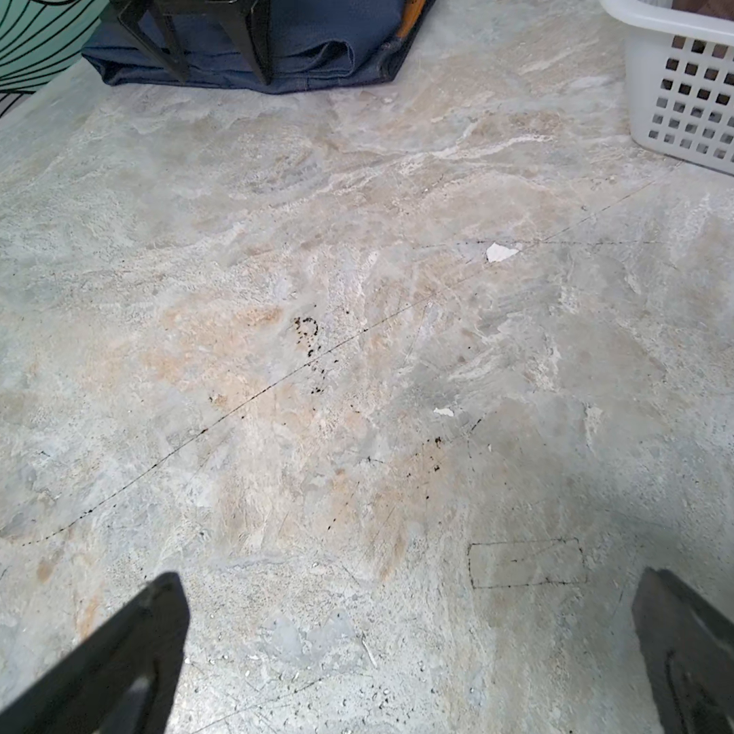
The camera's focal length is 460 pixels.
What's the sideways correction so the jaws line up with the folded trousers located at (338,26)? Something like 6.0 centimeters to the left.
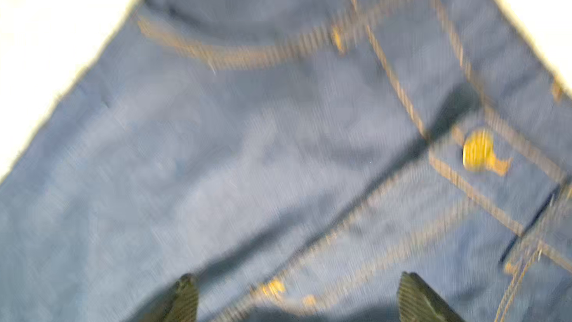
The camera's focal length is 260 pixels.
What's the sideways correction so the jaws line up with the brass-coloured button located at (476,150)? Something like 11.9 centimeters to the right.
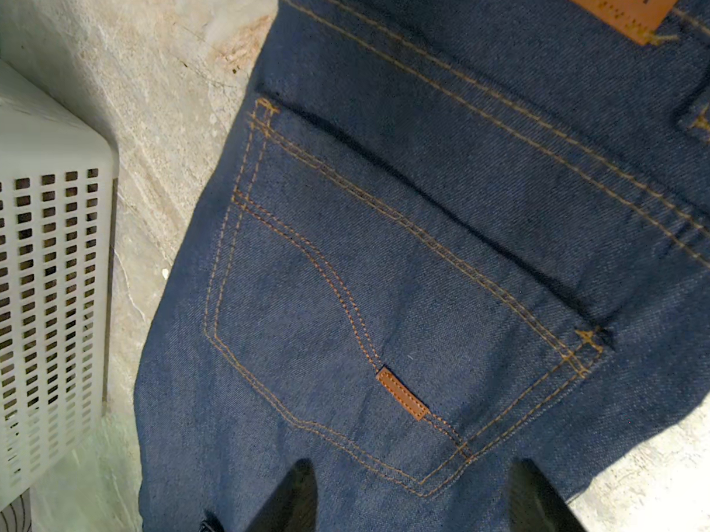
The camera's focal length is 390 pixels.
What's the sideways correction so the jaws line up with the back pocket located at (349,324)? Something like 2.6 centimeters to the left.
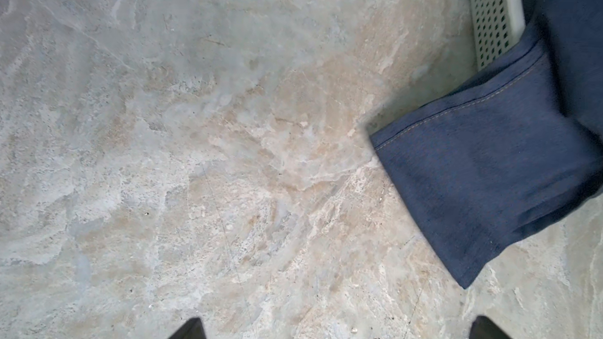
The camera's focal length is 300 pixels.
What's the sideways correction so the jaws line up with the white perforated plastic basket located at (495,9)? Something like 18.3 centimeters to the right.
